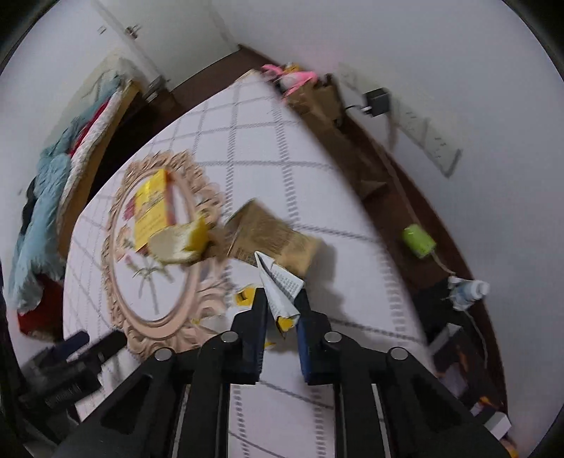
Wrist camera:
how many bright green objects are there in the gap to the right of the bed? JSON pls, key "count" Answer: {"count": 1}
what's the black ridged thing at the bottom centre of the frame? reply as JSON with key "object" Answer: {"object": "gripper jaws"}
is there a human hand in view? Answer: No, there's no human hand in view.
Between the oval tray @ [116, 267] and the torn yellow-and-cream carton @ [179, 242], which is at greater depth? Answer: The oval tray
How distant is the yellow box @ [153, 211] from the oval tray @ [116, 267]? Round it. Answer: Approx. 0.10 metres
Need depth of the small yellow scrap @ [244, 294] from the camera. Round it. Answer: Approx. 0.15 metres
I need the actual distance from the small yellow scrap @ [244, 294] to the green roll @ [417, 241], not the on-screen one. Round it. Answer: Approx. 0.48 metres
